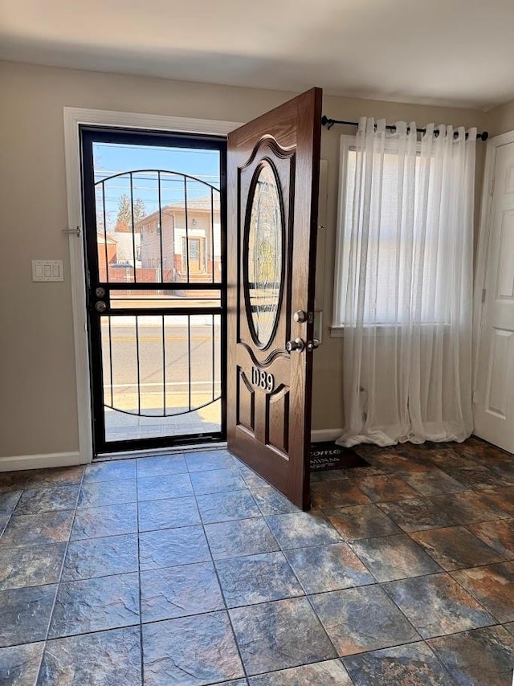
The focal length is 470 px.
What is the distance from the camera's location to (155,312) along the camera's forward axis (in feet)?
10.3

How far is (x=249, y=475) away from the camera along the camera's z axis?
2.87 meters

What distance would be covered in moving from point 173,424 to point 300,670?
82.1 inches

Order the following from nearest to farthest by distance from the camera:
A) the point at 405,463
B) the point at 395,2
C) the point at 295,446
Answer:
1. the point at 395,2
2. the point at 295,446
3. the point at 405,463

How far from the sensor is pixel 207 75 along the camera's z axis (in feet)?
9.15

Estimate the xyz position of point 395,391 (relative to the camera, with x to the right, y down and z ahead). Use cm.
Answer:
(101, 35, 340)

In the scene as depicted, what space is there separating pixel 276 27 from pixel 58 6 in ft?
3.20

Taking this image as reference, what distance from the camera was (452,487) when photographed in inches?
108

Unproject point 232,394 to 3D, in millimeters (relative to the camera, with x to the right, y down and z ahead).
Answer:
(-165, 349, 3141)

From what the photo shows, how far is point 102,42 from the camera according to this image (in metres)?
2.38

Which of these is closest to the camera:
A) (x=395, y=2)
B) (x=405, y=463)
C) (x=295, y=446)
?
(x=395, y=2)

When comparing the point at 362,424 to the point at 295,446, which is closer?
the point at 295,446

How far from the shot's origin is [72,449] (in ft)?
9.81

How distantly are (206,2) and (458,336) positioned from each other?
260 centimetres

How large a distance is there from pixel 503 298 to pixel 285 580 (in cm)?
249

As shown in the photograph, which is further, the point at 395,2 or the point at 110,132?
the point at 110,132

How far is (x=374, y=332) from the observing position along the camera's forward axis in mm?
3266

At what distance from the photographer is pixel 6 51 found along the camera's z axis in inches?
97.3

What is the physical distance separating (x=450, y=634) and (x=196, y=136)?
2.91 m

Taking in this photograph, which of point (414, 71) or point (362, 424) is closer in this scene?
point (414, 71)

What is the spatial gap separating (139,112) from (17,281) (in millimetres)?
1244

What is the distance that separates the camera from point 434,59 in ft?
8.40

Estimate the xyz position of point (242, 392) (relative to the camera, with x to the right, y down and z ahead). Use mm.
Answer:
(-91, 321, 3033)
